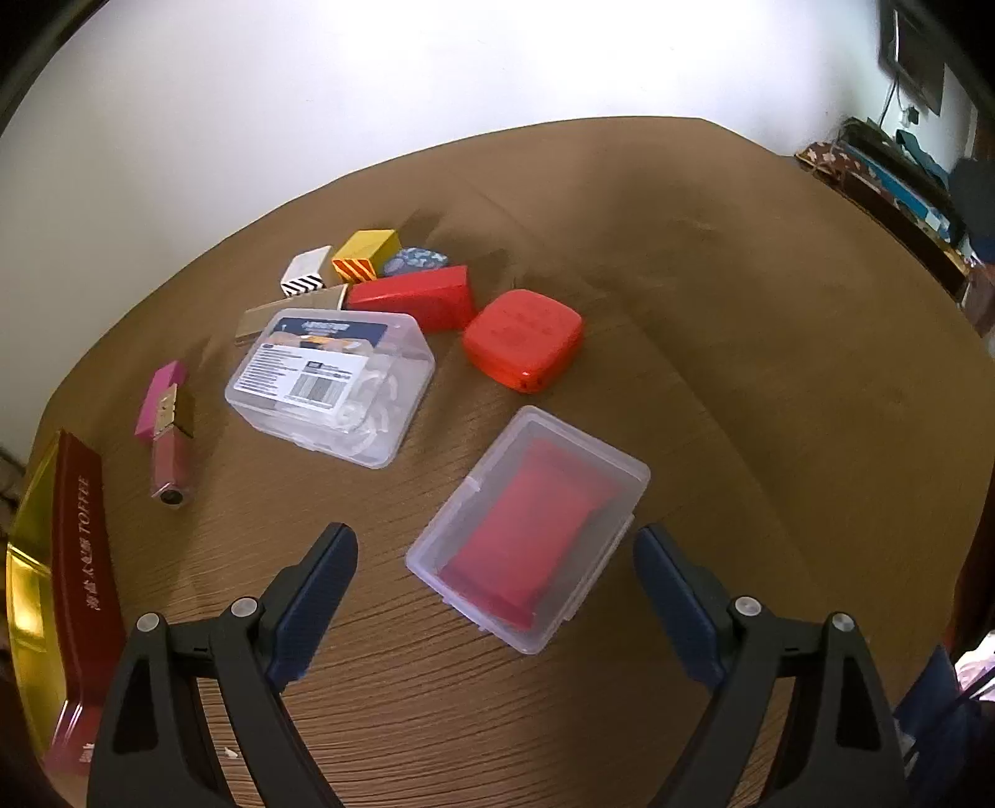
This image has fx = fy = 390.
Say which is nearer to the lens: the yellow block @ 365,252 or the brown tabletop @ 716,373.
the brown tabletop
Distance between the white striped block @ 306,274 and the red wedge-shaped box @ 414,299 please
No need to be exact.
10 centimeters
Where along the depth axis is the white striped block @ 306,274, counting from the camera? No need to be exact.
24 centimeters
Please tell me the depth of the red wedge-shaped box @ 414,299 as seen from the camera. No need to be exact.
20 centimeters
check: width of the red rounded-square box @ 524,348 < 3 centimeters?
nope
